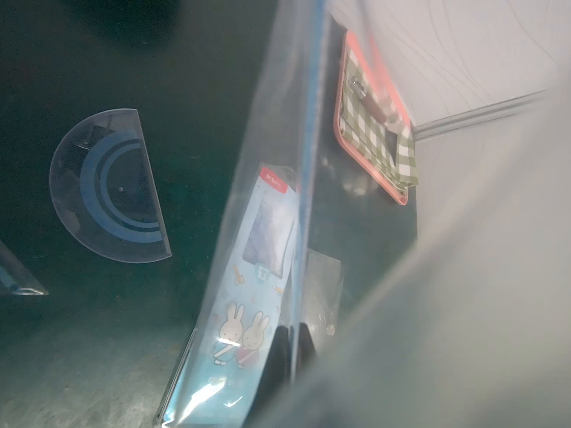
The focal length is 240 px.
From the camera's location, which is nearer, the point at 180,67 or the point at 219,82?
the point at 180,67

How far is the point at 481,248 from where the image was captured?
0.581 m

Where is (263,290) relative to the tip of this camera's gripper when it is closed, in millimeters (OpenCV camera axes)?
(-22, 22, 140)

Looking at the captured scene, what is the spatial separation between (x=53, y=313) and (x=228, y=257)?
0.114 metres

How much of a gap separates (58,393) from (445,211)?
76.5 cm

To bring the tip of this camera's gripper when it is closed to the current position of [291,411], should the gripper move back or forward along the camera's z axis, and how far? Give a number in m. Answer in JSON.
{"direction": "back", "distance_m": 0.029}

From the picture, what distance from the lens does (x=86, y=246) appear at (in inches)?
5.98

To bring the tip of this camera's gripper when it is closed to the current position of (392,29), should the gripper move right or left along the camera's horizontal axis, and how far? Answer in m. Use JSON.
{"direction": "right", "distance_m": 0.194}

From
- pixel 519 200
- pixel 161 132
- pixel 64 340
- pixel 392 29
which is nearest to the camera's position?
pixel 64 340

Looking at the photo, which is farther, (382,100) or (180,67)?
(382,100)

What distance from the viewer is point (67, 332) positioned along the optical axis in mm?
144

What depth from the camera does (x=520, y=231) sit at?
538 millimetres

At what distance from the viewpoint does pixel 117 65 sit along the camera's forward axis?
6.64 inches

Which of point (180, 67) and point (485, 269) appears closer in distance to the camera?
point (180, 67)

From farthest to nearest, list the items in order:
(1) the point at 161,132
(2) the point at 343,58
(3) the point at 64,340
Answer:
(2) the point at 343,58 → (1) the point at 161,132 → (3) the point at 64,340

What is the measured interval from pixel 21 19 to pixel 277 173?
205 mm

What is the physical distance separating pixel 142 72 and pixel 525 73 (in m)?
0.711

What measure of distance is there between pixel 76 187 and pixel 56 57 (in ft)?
0.247

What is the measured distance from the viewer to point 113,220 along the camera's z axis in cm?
16.2

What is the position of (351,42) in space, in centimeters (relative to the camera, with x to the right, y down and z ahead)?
(11.4, -27.7, 40.3)

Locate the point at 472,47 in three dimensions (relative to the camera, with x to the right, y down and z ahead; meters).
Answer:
(0.360, -0.301, 0.447)

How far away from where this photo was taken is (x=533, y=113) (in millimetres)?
558

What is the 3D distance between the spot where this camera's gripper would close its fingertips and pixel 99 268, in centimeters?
13.5

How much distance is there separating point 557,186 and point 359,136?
1.585ft

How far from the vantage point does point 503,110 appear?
584 millimetres

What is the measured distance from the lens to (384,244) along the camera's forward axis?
46.9 cm

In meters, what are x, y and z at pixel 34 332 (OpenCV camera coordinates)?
(-0.137, 0.060, 0.134)
